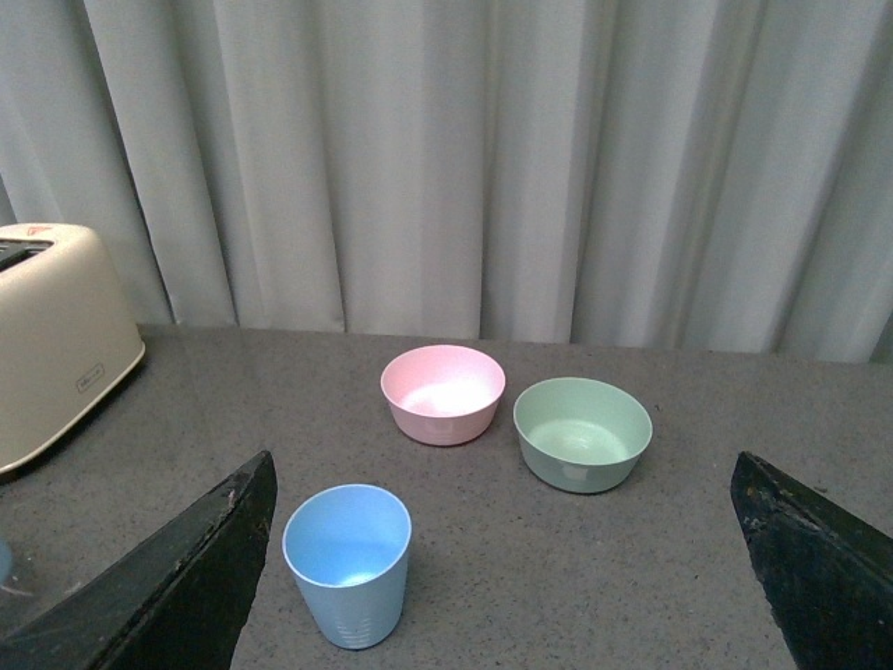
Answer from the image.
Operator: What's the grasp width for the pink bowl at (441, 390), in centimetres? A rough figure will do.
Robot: roughly 11 centimetres
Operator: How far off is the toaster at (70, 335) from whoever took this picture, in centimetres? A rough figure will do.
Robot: The camera is 52 centimetres from the toaster at (70, 335).
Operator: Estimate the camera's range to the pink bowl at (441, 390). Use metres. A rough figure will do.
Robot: 0.59 metres or so.
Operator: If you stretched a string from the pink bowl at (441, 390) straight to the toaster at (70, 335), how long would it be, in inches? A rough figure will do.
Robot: My estimate is 14 inches.
